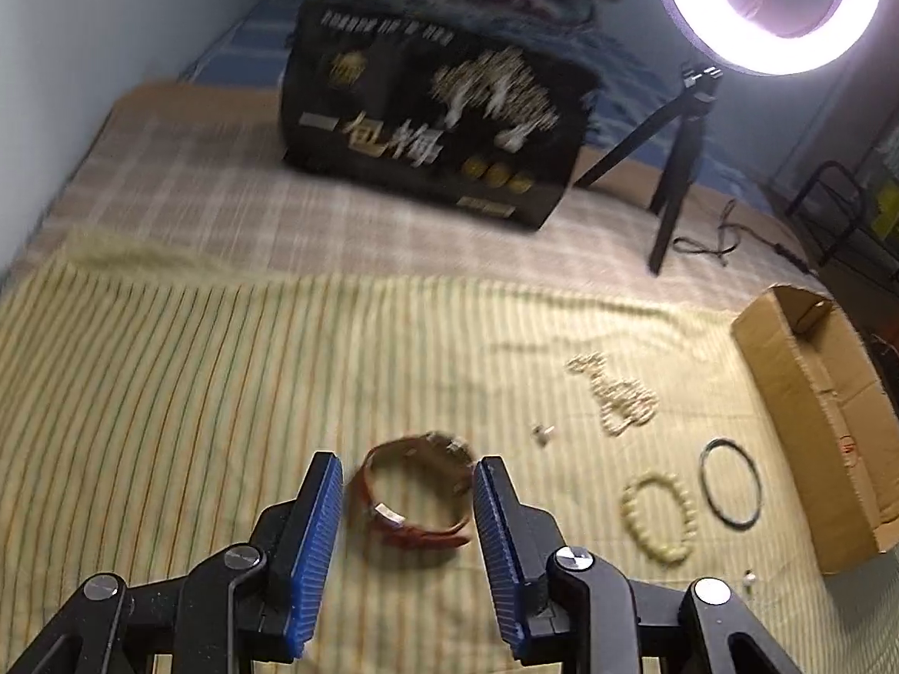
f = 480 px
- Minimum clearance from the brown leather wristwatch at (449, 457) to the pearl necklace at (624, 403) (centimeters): 10.7 centimetres
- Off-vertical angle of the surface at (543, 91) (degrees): 19°
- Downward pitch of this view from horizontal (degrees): 49°
